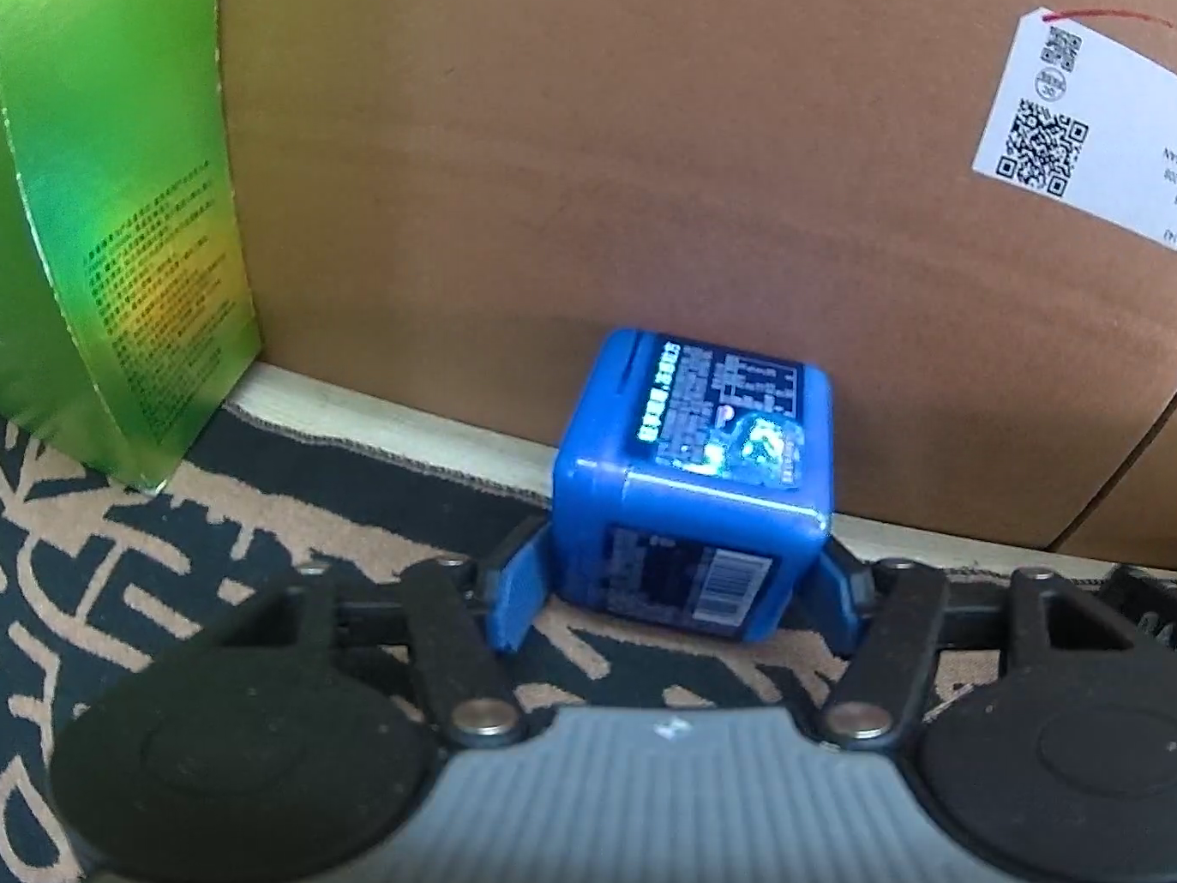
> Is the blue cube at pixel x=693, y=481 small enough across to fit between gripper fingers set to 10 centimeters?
Yes.
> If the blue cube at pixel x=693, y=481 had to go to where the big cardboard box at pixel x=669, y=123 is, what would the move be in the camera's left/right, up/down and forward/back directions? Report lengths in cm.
Left: 0.5 centimeters, then up: 7.2 centimeters, then forward: 0.8 centimeters.
